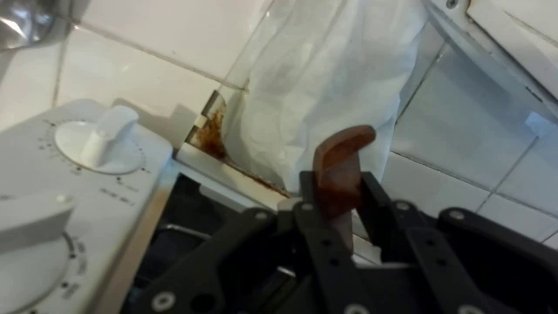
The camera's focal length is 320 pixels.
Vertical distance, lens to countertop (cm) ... 21.9
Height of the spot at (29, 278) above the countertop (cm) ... 14.7
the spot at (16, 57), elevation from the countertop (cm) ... 0.0
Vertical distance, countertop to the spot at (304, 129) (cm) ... 1.8
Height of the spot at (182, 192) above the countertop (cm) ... 3.0
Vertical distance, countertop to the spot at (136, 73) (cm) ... 0.0
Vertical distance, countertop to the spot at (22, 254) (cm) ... 14.3
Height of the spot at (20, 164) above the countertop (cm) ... 10.0
